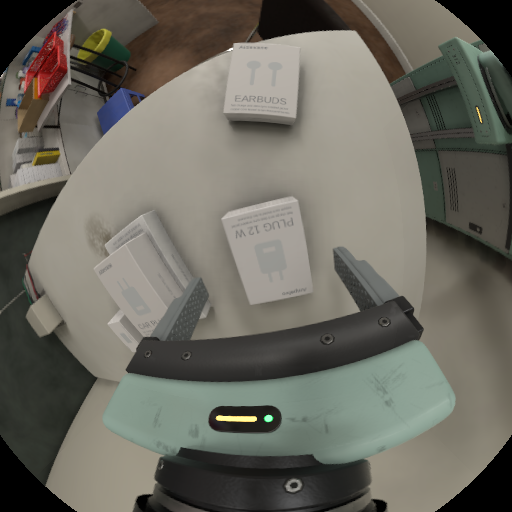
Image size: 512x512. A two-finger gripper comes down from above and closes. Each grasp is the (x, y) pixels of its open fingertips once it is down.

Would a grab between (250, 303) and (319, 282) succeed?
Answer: No

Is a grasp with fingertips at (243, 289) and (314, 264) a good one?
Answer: Yes

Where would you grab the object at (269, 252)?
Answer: [[231, 257], [311, 240]]

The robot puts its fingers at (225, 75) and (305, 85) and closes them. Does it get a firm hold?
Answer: Yes

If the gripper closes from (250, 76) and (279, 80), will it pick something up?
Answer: No

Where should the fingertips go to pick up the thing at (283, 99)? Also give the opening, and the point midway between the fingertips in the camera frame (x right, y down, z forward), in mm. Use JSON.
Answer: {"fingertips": [[220, 83], [307, 89]], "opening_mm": 88, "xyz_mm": [8, -173, 133]}

